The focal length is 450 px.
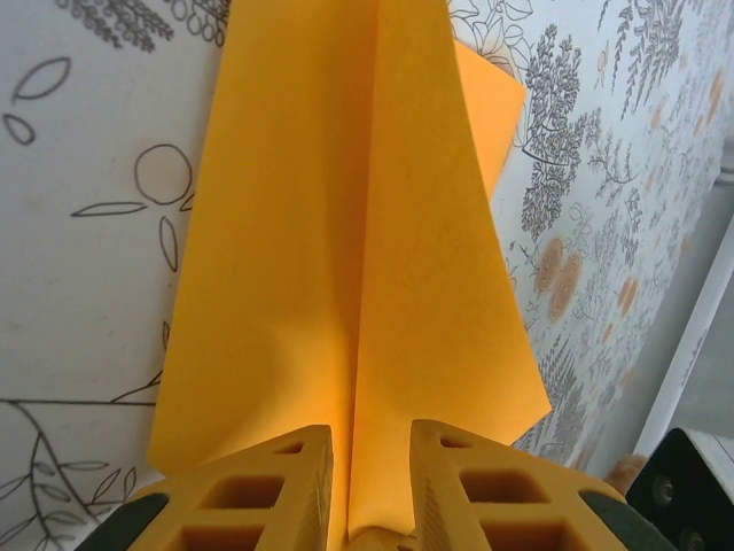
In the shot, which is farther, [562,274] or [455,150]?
[562,274]

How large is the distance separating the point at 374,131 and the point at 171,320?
2.20 inches

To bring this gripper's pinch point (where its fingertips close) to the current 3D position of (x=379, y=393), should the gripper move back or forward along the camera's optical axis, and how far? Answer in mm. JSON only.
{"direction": "forward", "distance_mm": 27}

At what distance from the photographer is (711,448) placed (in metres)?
0.132

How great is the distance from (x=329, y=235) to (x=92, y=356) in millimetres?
50

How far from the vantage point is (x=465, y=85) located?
11.8cm

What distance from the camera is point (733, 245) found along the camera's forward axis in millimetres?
653

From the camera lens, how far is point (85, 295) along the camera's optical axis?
0.067 meters

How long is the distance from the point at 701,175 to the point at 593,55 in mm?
453

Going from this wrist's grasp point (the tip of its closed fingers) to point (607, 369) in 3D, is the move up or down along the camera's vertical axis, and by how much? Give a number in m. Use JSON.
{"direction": "down", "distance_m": 0.060}

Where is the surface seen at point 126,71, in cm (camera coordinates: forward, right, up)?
(6.2, -3.2, 2.8)

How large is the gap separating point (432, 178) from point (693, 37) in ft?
0.984

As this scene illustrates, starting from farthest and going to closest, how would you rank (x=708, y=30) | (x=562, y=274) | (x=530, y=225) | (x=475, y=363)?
(x=708, y=30) > (x=562, y=274) > (x=530, y=225) > (x=475, y=363)

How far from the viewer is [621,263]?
1.117ft

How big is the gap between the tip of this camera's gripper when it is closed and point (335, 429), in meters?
0.031

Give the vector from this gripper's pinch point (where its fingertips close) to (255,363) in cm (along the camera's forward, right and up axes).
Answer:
(0.0, -2.4, 1.7)

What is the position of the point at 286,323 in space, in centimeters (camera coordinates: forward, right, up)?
(9.7, -1.6, -1.0)

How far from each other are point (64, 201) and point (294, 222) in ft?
0.133

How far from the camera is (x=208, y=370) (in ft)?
0.282

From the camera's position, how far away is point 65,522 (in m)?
0.076

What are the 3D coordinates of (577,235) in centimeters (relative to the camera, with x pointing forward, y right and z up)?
(23.7, 11.4, 2.1)

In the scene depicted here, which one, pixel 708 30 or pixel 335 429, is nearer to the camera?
pixel 335 429

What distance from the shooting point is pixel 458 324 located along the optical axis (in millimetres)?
109

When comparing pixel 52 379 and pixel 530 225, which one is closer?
pixel 52 379

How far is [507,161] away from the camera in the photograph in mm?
152

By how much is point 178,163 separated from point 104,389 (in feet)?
0.128

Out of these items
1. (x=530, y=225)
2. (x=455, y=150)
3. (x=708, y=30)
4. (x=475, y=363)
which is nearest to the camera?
(x=455, y=150)
